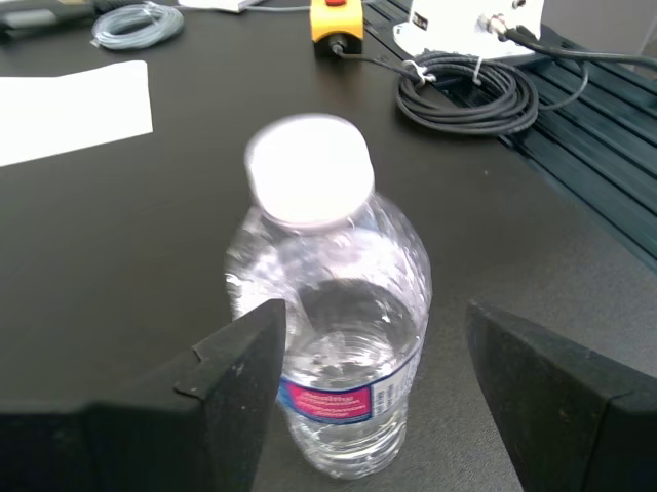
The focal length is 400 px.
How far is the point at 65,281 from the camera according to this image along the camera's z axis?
12.34 inches

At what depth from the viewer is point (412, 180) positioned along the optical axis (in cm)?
37.6

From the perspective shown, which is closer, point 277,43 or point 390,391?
point 390,391

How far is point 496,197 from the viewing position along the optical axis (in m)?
0.356

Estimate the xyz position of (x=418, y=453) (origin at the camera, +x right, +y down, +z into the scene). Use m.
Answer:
(0.045, 0.115, 0.222)

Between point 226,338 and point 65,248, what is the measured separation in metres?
0.334

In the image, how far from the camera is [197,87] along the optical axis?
51.8 centimetres

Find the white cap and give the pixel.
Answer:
(309,169)

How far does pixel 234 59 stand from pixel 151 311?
0.418 m

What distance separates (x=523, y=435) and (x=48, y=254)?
380 millimetres

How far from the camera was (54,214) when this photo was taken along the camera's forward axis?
0.366 m

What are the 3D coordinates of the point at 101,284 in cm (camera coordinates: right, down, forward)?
(-18.5, 2.9, 30.9)

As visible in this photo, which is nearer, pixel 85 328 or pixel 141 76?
pixel 85 328

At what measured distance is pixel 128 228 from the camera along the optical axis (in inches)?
13.79

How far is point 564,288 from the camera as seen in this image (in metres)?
0.290

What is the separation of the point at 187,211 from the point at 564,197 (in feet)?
1.115

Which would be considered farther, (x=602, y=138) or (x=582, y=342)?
(x=602, y=138)

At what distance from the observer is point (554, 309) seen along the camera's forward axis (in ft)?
0.914
